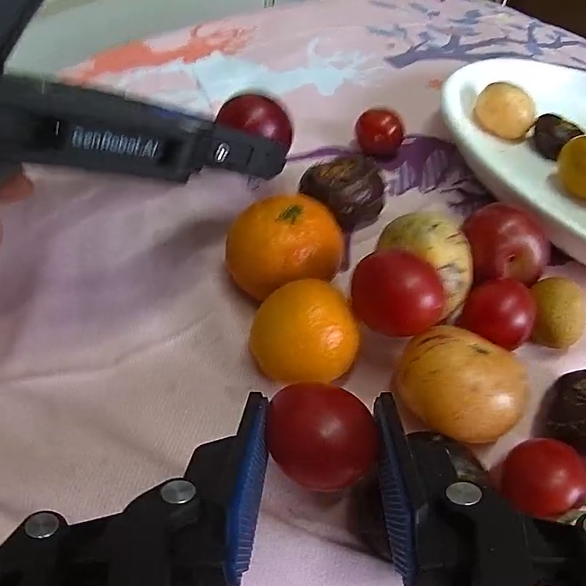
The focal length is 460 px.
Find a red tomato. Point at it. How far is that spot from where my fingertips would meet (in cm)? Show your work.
Where the fingertips would meet: pixel (326, 417), depth ≈ 12.9 cm
Red tomato: pixel (322, 443), depth ≈ 10.7 cm
Ahead = object depth − fingertip depth = 10.7 − 12.9 = -2.2 cm
Right of the fingertips ≈ -0.1 cm
Down from the fingertips ≈ 0.0 cm
Distance = √(ahead² + right² + down²) = √((-2.2)² + (-0.1)² + 0.0²) = 2.2 cm
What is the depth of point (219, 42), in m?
0.388
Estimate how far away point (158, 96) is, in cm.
30.6
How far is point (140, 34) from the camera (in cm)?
110.3
